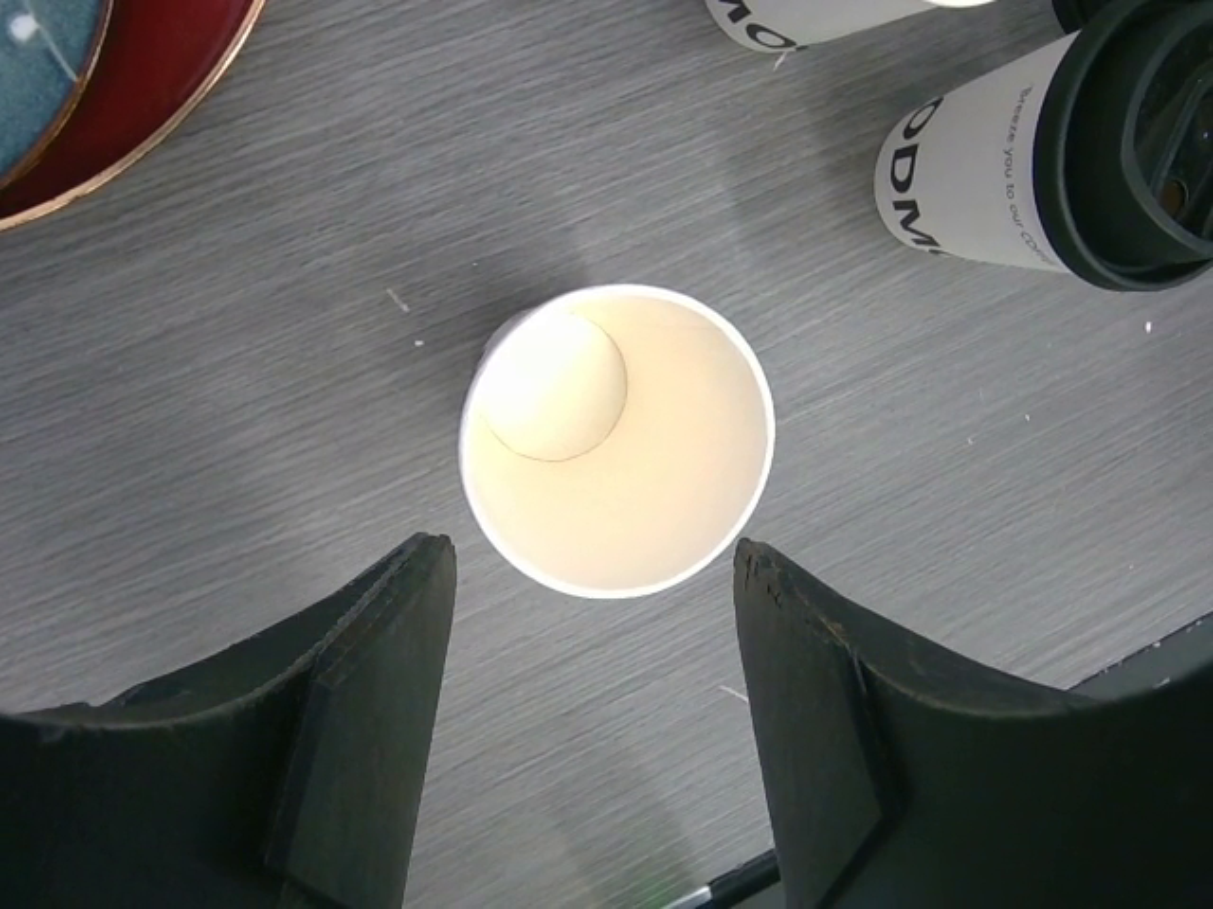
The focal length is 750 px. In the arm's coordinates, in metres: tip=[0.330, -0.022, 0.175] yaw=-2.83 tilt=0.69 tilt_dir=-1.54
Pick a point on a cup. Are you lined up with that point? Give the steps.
Cup: pixel (616, 434)
Spot straight below the gripper: (503, 421)
Offset right in the picture ≈ 0.045 m
Offset up in the picture ≈ -0.006 m
Picture right, in the arm's axes = (cos(yaw), sin(yaw)) = (cos(-2.83), sin(-2.83)) = (-0.952, -0.307)
Picture up, in the arm's axes = (-sin(yaw), cos(yaw)) = (0.307, -0.952)
Move = offset right × picture right + offset up × picture up = 0.045 × (-0.952, -0.307) + (-0.006) × (0.307, -0.952) = (-0.045, -0.008) m
Target = tip + move = (0.330, -0.022) + (-0.045, -0.008) = (0.285, -0.030) m
Length of the move = √((-0.045)² + (-0.008)²) = 0.046 m
Lined up (within 0.02 m)? 0.046 ≥ 0.02, so no
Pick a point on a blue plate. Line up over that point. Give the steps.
Blue plate: pixel (48, 36)
Spot straight below the gripper: (503, 421)
Offset right in the picture ≈ -0.133 m
Offset up in the picture ≈ 0.123 m
Picture right, in the arm's axes = (cos(yaw), sin(yaw)) = (cos(-2.83), sin(-2.83)) = (-0.952, -0.307)
Picture up, in the arm's axes = (-sin(yaw), cos(yaw)) = (0.307, -0.952)
Move = offset right × picture right + offset up × picture up = -0.133 × (-0.952, -0.307) + 0.123 × (0.307, -0.952) = (0.164, -0.076) m
Target = tip + move = (0.330, -0.022) + (0.164, -0.076) = (0.494, -0.098) m
Length of the move = √(0.164² + (-0.076)²) = 0.181 m
Already lined up (within 0.02 m)? 0.181 ≥ 0.02, so no
